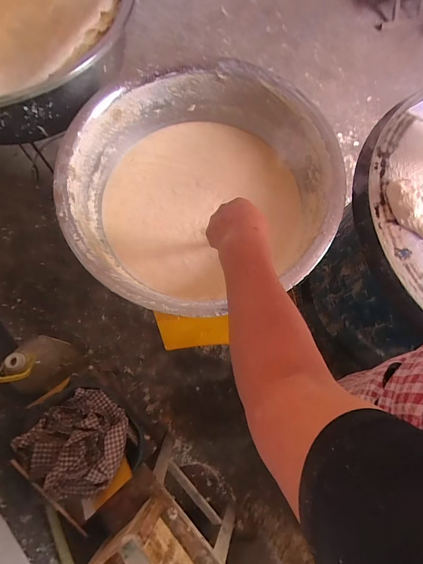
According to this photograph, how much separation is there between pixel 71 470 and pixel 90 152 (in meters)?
0.676

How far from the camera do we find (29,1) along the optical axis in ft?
2.526

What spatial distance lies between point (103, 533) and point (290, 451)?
31.40 inches

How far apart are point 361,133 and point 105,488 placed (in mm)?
1690

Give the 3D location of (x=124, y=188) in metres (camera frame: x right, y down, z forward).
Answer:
(-0.208, -0.222, 0.742)

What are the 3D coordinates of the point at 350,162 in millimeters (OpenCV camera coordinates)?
(648, -558, 1453)

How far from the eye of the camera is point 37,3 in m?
0.773

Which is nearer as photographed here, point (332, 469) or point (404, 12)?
point (332, 469)

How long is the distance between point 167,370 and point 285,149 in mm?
834

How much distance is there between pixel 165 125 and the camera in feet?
2.617

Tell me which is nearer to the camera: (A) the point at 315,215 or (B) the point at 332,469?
(B) the point at 332,469

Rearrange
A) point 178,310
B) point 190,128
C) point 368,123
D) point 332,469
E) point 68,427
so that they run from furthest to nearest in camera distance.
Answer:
point 368,123 → point 190,128 → point 68,427 → point 178,310 → point 332,469

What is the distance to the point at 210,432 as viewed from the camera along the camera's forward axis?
1.107 m

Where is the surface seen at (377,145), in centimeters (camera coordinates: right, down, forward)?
(31.9, -26.2, 60.0)

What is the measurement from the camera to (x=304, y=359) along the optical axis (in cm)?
25.6

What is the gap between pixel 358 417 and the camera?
175mm

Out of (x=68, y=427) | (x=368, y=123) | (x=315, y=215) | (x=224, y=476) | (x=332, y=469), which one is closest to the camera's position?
(x=332, y=469)

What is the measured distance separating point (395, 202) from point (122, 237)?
554 mm

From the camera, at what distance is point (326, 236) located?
57.9 centimetres

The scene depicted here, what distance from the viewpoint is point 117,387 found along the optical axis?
40.29 inches

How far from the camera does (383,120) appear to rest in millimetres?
631

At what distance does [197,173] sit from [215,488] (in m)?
1.007
